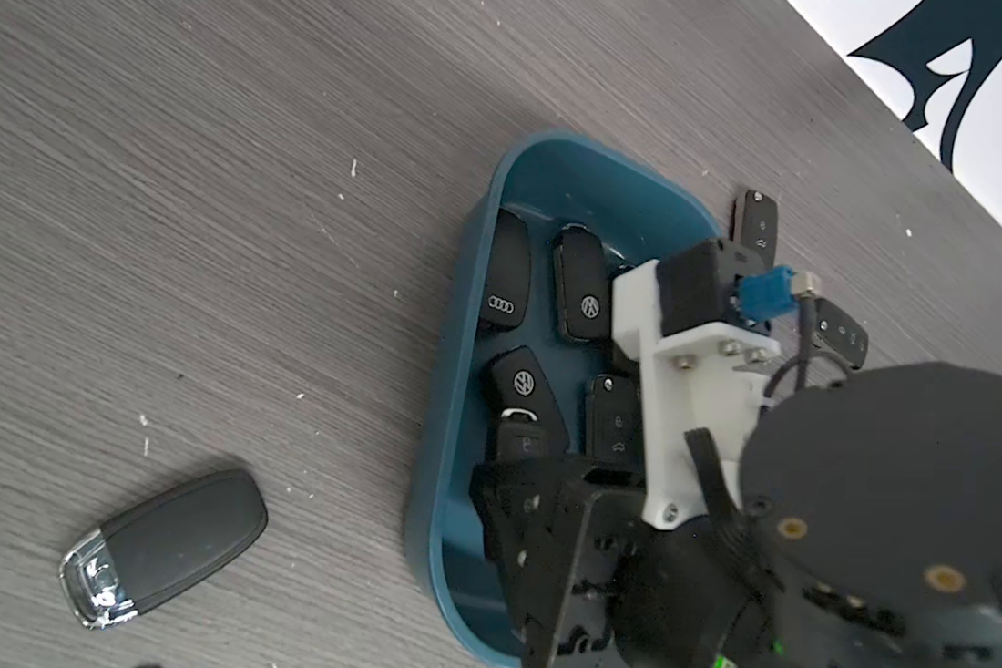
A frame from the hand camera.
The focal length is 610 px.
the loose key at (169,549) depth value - 25 cm.
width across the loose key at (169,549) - 4 cm.
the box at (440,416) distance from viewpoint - 28 cm.
